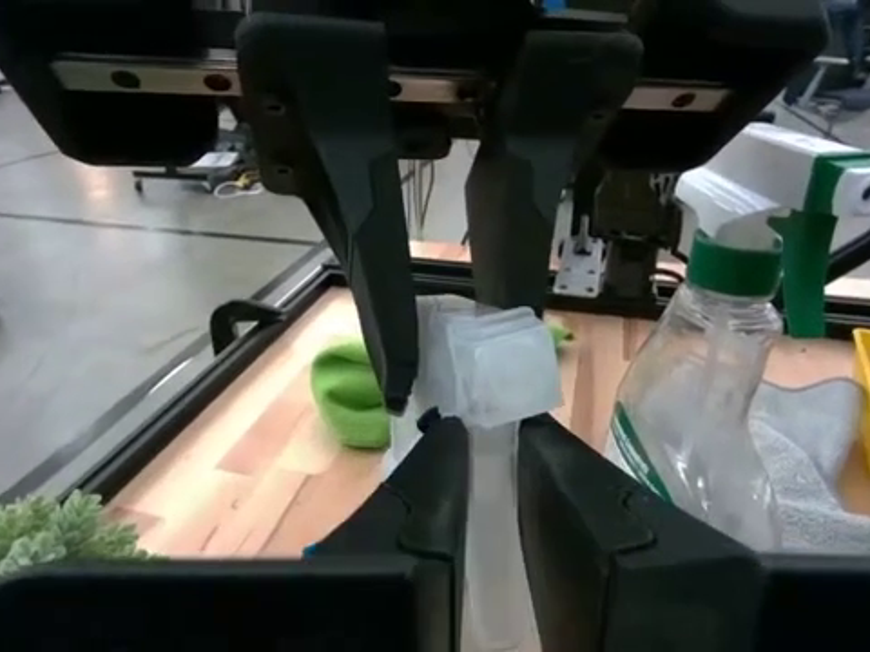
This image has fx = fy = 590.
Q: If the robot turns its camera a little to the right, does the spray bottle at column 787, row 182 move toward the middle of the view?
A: yes
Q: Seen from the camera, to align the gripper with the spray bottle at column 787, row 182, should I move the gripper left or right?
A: right
